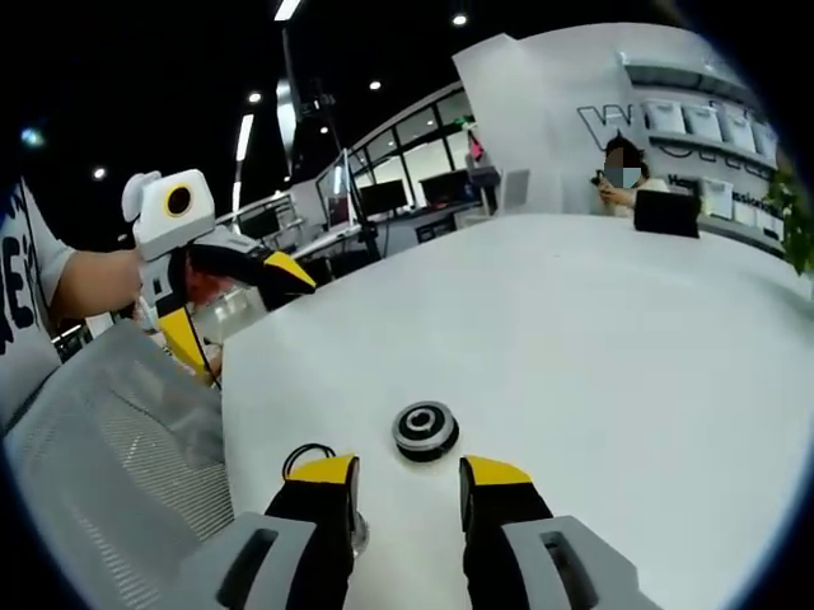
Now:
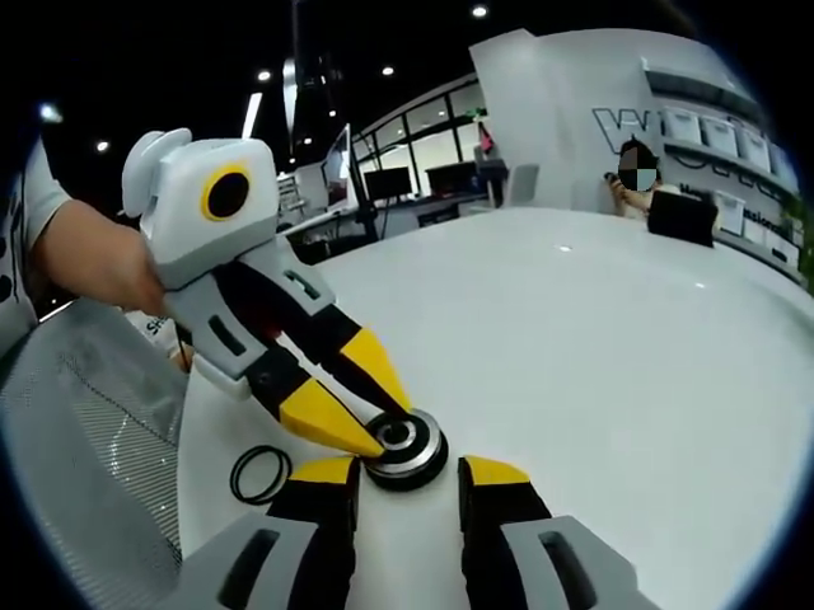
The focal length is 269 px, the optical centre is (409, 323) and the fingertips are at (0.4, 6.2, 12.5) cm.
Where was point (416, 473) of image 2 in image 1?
[434, 448]
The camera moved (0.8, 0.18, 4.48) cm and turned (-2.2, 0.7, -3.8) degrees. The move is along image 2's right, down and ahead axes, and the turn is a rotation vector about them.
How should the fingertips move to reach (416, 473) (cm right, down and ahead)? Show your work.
Same point in image 1: (434, 448)
Lens distortion: too large to triangulate
Depth by eye ≈ 10.9 cm
Right of the camera ≈ 0.3 cm
Down from the camera ≈ 6.8 cm
From the fingertips = (right, down, depth) - fingertips = (0.3, 6.8, 10.9) - (0.4, 6.2, 12.5) = (-0.1, 0.6, -1.6) cm
Between the fingers? yes
